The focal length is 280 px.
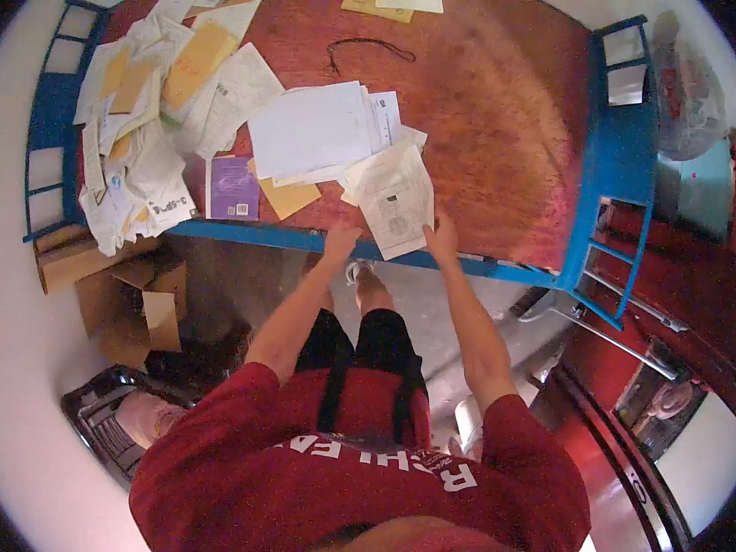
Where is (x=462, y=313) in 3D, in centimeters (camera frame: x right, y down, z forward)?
(16.2, 6.5, 46.3)

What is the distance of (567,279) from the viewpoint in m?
0.73

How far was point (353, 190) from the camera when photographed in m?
0.67

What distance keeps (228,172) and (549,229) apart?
2.910 feet

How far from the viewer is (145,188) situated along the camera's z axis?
571mm

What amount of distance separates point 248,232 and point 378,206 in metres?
0.36

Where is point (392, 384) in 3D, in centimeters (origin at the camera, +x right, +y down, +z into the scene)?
(4.9, 21.5, 52.8)

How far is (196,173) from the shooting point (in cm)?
61.6

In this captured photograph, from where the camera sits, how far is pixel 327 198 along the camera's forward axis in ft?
2.22

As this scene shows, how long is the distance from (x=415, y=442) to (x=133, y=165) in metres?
0.95

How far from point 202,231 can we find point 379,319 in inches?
21.43

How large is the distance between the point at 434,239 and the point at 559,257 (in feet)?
1.50

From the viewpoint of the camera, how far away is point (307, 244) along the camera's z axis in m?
0.73

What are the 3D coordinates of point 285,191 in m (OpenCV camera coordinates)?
(-0.205, -0.210, 0.662)

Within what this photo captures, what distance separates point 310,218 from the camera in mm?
695

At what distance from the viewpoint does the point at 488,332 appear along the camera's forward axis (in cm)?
41.3

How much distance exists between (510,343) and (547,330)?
0.24 metres

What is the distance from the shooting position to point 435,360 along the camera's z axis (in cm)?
119.0
